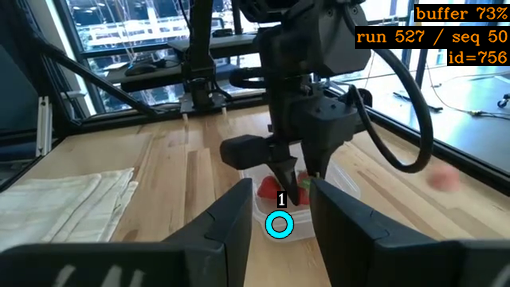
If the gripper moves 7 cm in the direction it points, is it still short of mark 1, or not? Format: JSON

{"value": true}

